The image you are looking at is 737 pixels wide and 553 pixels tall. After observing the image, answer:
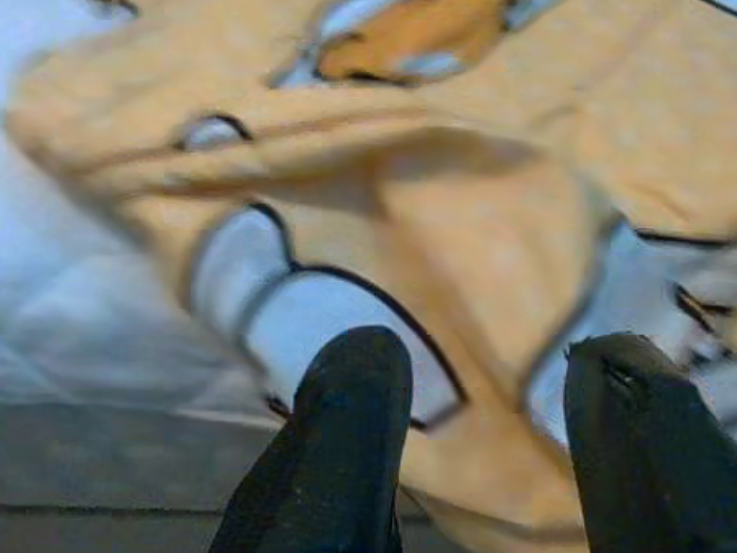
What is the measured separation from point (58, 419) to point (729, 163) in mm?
450

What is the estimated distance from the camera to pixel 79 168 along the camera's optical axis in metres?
0.409

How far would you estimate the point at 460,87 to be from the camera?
40.4cm

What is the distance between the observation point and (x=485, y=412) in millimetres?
324

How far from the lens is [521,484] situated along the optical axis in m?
0.314

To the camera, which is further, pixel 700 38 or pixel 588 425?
pixel 700 38

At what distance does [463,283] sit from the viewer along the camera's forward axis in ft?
1.004

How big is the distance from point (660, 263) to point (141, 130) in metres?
0.284

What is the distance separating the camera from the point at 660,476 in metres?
0.062

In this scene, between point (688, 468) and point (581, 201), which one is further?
point (581, 201)

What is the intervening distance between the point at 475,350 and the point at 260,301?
11.2 centimetres

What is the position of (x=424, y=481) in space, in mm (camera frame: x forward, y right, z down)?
(326, 28, 102)

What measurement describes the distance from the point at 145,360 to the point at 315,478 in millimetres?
378

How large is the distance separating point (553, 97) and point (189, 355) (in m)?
0.266

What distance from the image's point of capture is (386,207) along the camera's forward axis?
1.035ft

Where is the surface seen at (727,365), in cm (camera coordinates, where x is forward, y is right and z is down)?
(24.5, 14.0, 3.4)

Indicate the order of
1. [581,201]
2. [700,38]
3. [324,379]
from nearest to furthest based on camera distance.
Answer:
[324,379] → [581,201] → [700,38]

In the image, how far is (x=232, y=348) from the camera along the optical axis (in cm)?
36.3

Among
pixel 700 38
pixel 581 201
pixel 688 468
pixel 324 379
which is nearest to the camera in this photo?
pixel 688 468

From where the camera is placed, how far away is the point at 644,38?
40.8cm

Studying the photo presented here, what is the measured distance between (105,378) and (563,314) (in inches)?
11.48

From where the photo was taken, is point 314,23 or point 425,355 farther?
point 314,23

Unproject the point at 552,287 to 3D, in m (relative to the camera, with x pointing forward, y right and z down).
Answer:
(0.297, 0.084, 0.005)
